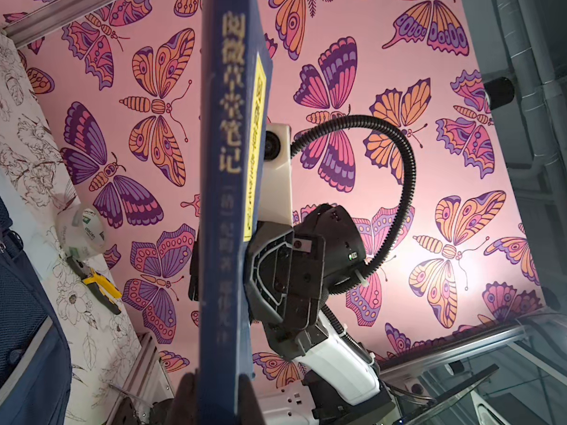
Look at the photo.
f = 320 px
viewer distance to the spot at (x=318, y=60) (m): 0.743
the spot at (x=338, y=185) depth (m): 0.790
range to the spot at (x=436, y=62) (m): 0.786
